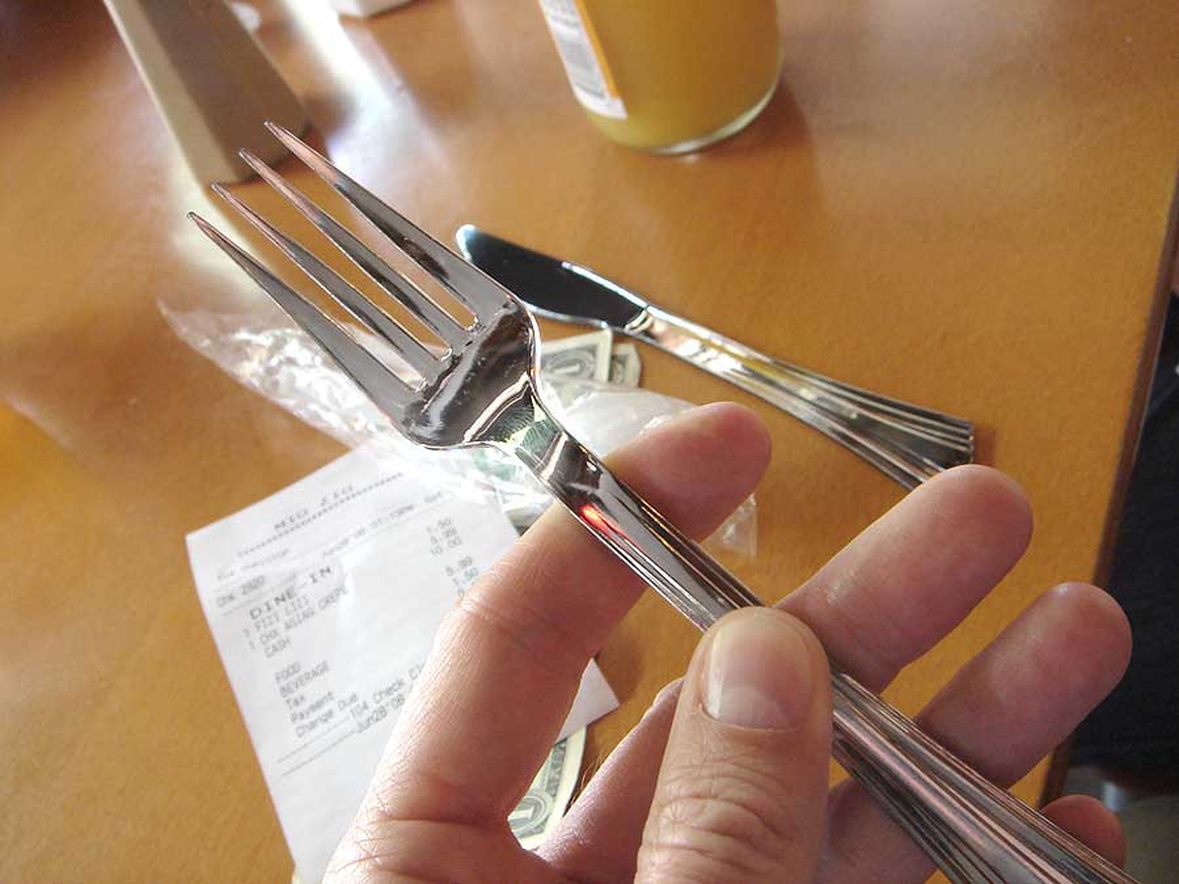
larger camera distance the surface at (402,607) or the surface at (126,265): The surface at (126,265).
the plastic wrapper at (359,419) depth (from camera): 0.43 m.
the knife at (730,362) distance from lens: 0.39 m.
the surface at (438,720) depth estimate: 0.31 m.
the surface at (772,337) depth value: 0.40 m.
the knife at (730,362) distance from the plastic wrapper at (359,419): 0.13 m.
